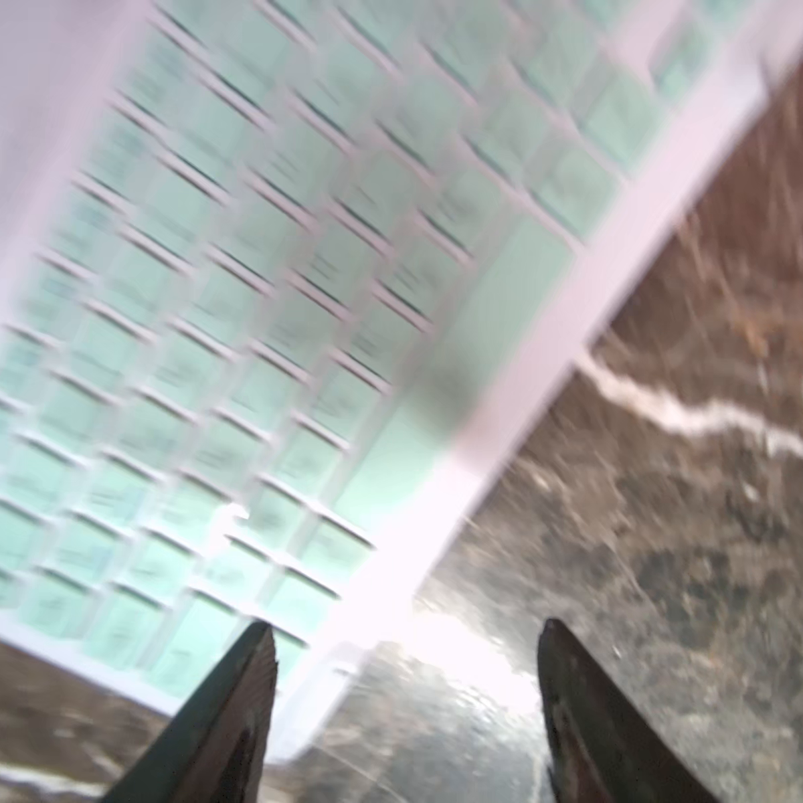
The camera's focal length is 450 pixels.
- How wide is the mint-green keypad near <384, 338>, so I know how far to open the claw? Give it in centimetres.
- 1.3 centimeters
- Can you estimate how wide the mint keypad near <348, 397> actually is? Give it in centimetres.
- 1.4 centimeters
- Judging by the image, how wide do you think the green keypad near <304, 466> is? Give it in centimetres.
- 1.4 centimeters
